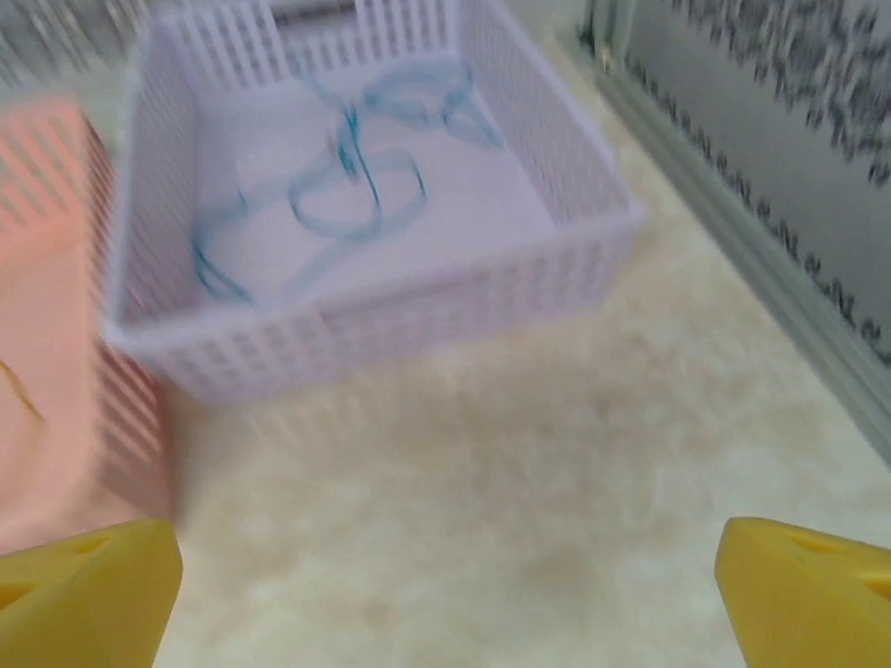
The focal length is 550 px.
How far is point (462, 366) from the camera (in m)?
0.31
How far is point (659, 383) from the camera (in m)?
0.29
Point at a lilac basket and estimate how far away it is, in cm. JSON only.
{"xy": [376, 320], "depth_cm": 26.5}
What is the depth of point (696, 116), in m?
0.46
